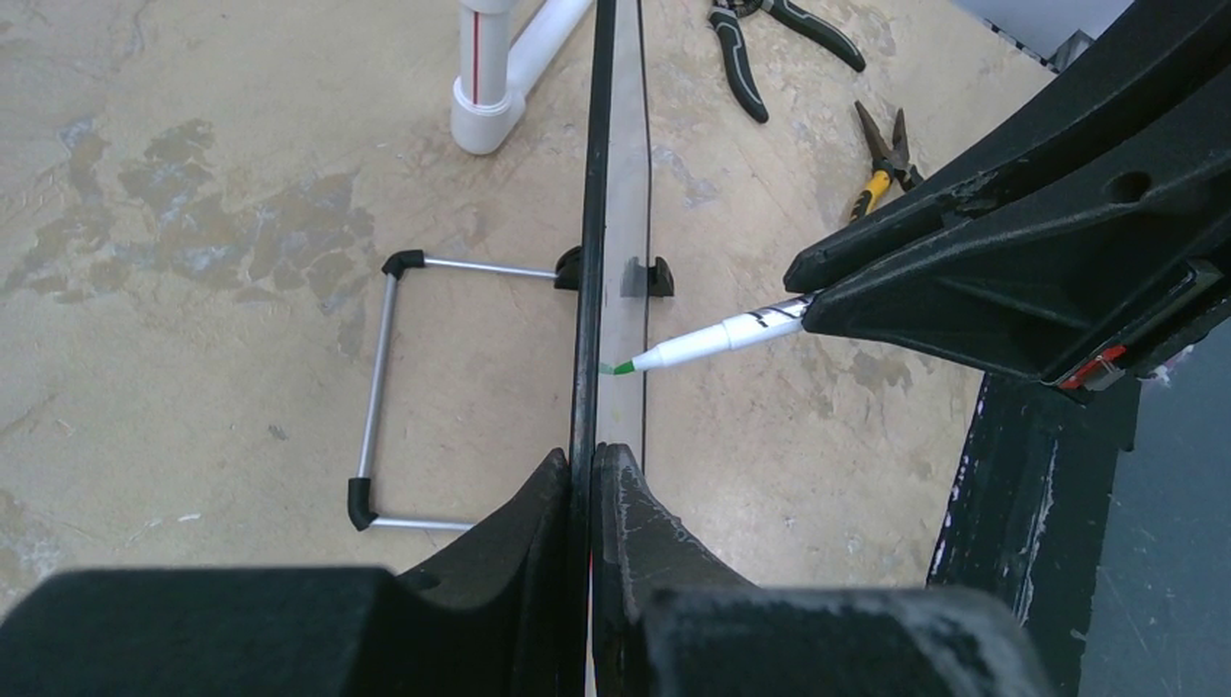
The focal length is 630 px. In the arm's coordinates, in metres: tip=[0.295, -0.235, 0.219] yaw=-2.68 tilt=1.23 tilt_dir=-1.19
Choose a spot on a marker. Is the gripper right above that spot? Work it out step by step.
Marker: pixel (775, 320)
Where the gripper would land: (526, 536)
Gap right in the image ~ 0.054 m
Gap up in the image ~ 0.044 m
Image right, in the arm's axes = (cos(yaw), sin(yaw)) = (cos(-2.68), sin(-2.68)) = (-0.895, -0.445)
Image up, in the arm's axes = (-sin(yaw), cos(yaw)) = (0.445, -0.895)
Move = gap right * image right + gap up * image up = 0.054 * (-0.895, -0.445) + 0.044 * (0.445, -0.895) = (-0.029, -0.063) m
Target = tip + move = (0.295, -0.235) + (-0.029, -0.063) = (0.266, -0.298) m
Length of the move = sqrt((-0.029)**2 + (-0.063)**2) = 0.069 m
Lined up (within 0.02 m)? 0.069 >= 0.02, so no
